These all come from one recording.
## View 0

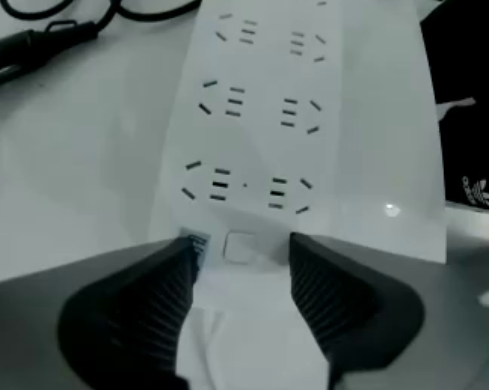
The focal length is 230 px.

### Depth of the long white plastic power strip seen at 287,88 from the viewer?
Roughly 11cm.

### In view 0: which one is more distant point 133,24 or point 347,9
Point 347,9 is the farther one.

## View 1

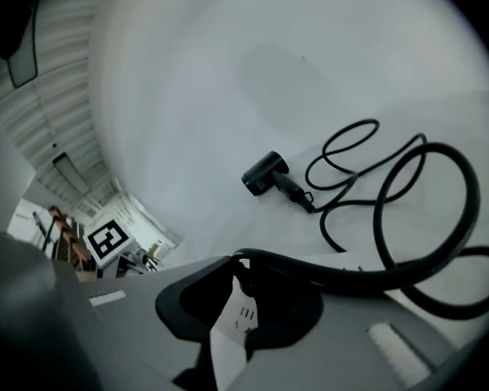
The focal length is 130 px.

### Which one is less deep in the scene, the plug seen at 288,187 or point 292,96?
The plug seen at 288,187 is closest.

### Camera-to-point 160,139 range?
58cm from the camera.

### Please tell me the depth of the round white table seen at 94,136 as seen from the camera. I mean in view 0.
The camera is 13cm from the round white table seen at 94,136.

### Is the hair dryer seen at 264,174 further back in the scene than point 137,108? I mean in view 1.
Nope

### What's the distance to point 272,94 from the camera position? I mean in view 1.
29cm.

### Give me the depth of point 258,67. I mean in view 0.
Estimated at 10cm.

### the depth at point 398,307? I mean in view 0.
Depth: 5cm.

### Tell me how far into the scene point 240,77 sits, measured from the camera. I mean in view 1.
Around 28cm.

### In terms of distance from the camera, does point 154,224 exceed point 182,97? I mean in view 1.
Yep

